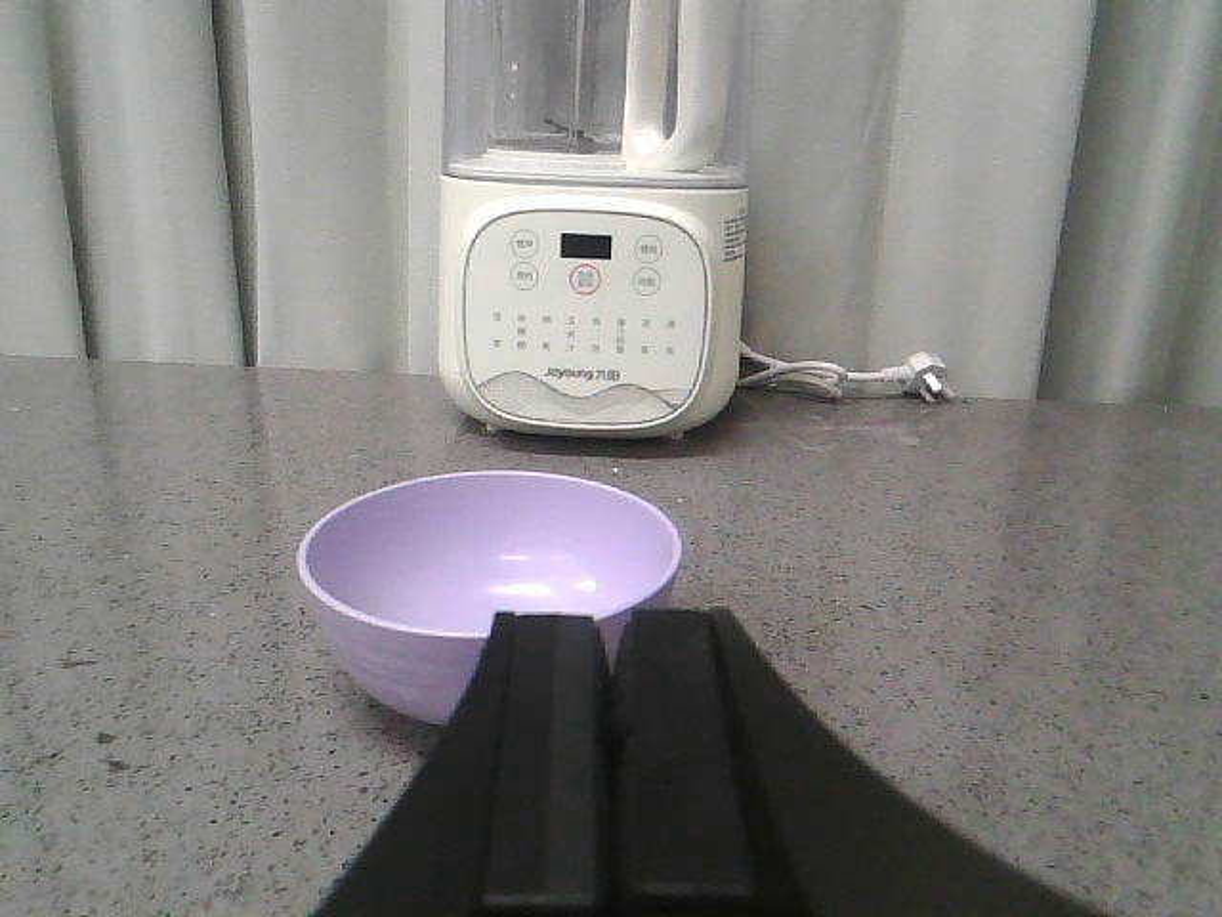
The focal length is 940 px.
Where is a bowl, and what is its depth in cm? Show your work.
Location: (409, 568)
Edges: (326, 639), (656, 507)
Size in the image = √((656 − 326)² + (639 − 507)²) = 355 px
True size ≈ 13.1 cm
Distance = focal length × true size / size in the image = 940 × 13.1 / 355 = 34.7 cm
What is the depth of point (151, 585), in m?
0.424
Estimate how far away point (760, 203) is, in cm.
73.1
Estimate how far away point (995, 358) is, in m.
0.754
